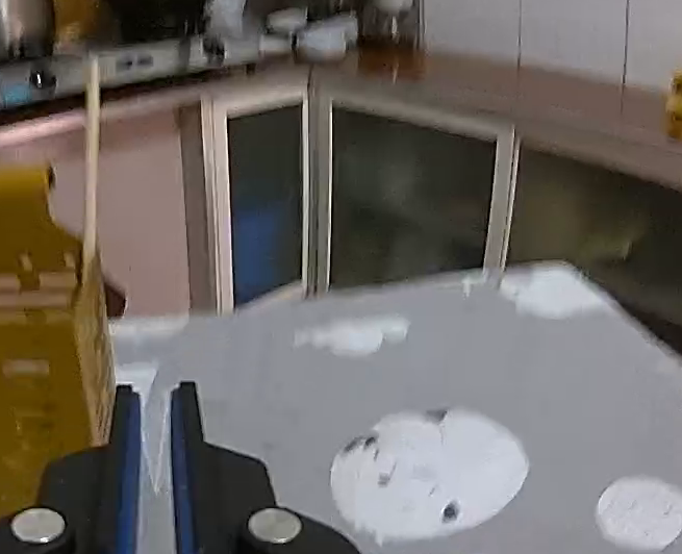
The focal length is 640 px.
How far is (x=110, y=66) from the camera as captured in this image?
3.841ft

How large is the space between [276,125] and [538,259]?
0.677m

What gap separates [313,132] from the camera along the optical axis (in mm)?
1548

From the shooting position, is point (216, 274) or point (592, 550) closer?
point (592, 550)

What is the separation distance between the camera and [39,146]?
1.084 meters

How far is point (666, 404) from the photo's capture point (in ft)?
1.301

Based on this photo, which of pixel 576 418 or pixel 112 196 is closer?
pixel 576 418

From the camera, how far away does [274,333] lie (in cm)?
44.7

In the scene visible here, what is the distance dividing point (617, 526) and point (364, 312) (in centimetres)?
24.5

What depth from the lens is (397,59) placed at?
1.640 meters

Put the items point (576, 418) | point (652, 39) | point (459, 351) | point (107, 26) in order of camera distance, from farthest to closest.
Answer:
point (107, 26) → point (652, 39) → point (459, 351) → point (576, 418)

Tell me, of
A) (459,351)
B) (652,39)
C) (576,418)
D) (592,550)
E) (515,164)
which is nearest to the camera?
(592,550)

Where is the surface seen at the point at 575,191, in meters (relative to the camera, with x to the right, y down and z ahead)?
(0.472, -0.156, 1.205)

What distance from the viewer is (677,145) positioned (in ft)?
3.293

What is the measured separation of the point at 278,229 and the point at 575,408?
1278 mm

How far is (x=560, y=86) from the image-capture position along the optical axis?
1.414 m

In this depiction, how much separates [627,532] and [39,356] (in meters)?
0.305

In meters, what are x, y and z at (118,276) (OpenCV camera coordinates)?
(-0.486, 0.001, 1.346)

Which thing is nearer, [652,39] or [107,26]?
[652,39]

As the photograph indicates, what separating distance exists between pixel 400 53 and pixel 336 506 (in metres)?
1.629

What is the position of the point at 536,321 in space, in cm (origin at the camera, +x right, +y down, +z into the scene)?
(15.4, 3.5, 48.4)

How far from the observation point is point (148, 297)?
1438mm

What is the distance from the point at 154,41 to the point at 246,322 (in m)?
1.122
